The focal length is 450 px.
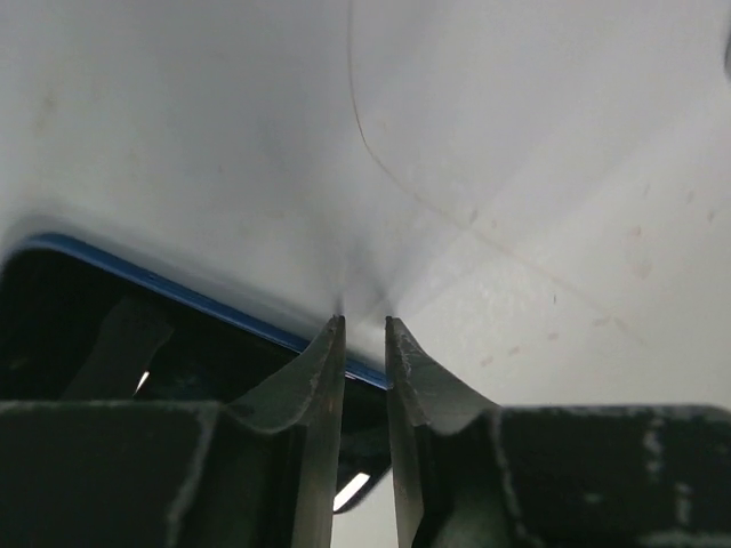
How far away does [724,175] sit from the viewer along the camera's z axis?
5.55 inches

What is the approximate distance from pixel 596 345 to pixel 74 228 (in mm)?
183

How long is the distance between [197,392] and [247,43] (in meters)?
0.105

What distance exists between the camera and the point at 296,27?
10.6 centimetres

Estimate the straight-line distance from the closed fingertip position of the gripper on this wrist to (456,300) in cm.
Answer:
3.4

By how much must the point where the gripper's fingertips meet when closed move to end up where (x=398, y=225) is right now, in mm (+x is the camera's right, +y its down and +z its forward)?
(12, -32, -14)

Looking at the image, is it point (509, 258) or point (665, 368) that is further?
point (665, 368)

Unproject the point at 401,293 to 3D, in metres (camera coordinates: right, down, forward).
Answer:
(0.012, 0.007, 0.148)

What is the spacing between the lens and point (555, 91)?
0.398 ft

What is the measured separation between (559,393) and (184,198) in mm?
160

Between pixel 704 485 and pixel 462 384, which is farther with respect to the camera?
pixel 462 384

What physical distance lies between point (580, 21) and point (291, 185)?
0.286ft

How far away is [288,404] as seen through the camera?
0.078 metres

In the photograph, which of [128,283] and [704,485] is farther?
[128,283]

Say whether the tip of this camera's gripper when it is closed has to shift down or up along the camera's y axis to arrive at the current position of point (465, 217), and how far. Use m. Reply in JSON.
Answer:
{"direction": "up", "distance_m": 0.035}

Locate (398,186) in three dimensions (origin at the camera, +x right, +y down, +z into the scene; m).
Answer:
(0.010, -0.025, 0.129)

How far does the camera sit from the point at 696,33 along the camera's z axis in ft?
0.388

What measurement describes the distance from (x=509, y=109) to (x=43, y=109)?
11.9cm

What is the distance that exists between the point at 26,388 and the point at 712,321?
24.5 centimetres

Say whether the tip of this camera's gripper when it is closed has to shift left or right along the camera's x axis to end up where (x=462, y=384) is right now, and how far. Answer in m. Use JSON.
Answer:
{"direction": "right", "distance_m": 0.022}

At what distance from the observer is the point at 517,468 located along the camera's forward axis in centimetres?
3.1

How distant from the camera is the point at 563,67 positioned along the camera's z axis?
0.118 metres

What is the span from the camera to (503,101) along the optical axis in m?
0.121

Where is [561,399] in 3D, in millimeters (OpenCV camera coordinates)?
(83, 53, 185)

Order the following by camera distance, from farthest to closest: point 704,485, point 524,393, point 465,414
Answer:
point 524,393, point 465,414, point 704,485

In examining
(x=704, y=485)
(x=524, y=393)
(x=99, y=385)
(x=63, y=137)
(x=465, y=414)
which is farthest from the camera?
(x=524, y=393)

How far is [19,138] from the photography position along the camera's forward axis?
0.361 feet
